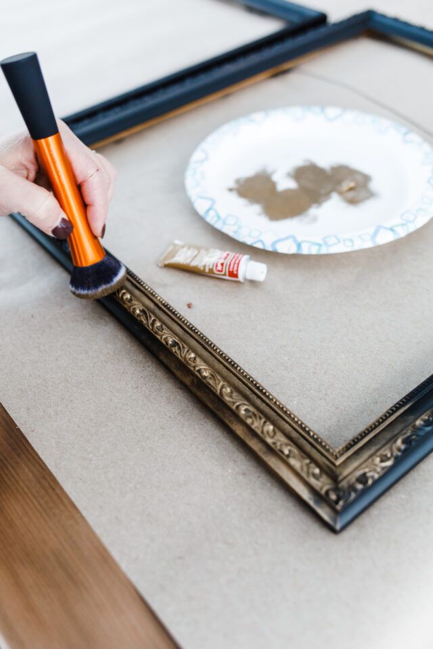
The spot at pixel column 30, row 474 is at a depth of 551 millimetres.
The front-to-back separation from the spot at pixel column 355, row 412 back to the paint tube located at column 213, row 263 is 86 millimetres.
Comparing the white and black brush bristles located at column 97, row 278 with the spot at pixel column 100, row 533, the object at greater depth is the white and black brush bristles located at column 97, row 278.
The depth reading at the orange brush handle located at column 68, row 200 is 592 millimetres.
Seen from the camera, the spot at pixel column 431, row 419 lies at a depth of 541 millimetres.
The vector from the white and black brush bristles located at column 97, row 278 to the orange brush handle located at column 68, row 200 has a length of 61 millimetres.
